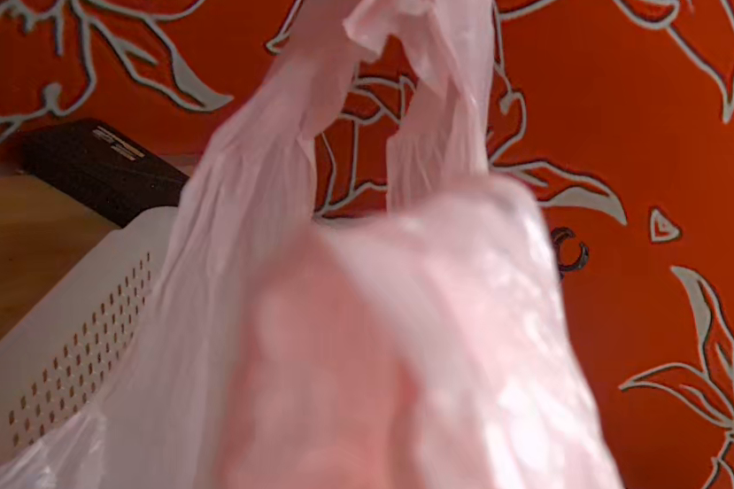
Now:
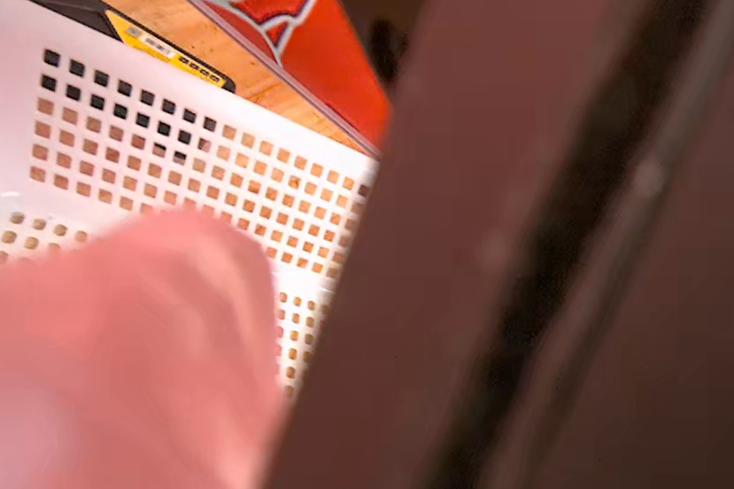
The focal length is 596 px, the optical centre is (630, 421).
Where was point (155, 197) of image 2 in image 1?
hidden
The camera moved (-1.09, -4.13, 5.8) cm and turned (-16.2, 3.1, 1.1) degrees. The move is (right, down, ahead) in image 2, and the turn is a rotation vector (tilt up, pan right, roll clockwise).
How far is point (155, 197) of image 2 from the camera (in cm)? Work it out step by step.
Same point in image 1: hidden, so can't triangulate
Depth ≈ 39.4 cm
